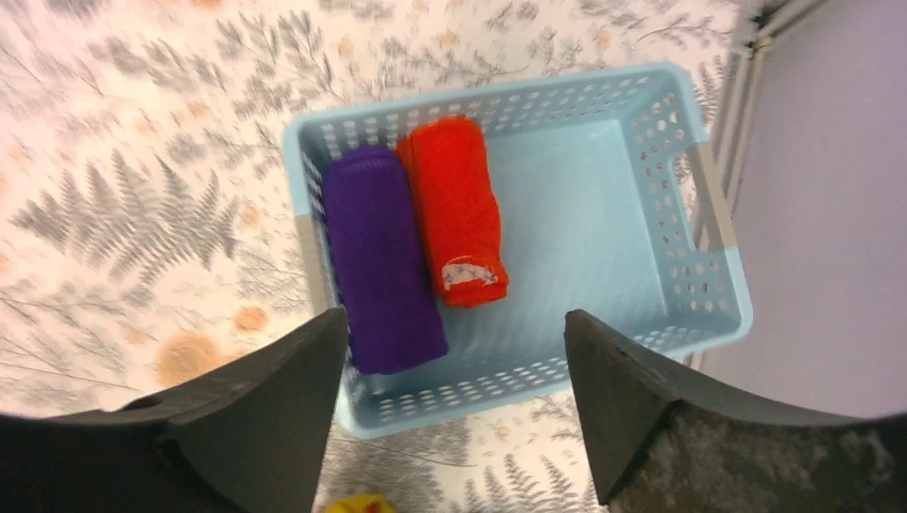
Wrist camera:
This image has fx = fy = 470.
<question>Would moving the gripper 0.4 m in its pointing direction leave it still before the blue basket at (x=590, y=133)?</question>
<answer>No.</answer>
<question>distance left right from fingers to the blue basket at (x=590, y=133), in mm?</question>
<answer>right: 119</answer>
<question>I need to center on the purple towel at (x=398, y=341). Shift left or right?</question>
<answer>left</answer>
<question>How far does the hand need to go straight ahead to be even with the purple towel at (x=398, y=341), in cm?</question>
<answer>7.1</answer>
